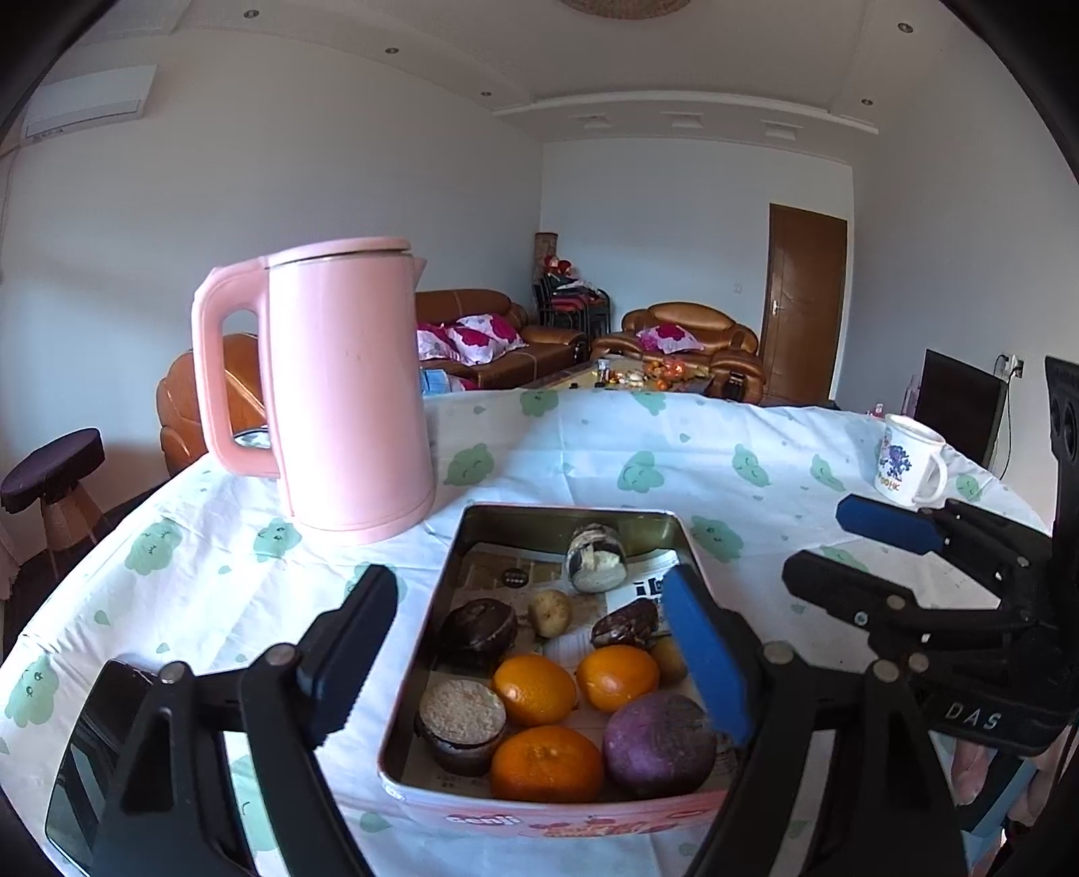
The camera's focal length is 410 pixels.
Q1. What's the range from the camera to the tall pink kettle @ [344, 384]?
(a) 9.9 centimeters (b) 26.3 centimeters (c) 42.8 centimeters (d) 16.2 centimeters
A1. (b)

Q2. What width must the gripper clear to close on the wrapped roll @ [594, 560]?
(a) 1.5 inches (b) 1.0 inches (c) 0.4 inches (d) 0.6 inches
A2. (a)

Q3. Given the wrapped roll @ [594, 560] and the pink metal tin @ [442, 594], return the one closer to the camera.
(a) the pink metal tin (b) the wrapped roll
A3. (a)

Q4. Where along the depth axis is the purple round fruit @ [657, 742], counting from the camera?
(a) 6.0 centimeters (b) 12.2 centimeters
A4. (b)

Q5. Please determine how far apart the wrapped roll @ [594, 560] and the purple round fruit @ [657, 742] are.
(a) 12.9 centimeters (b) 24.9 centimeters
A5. (a)

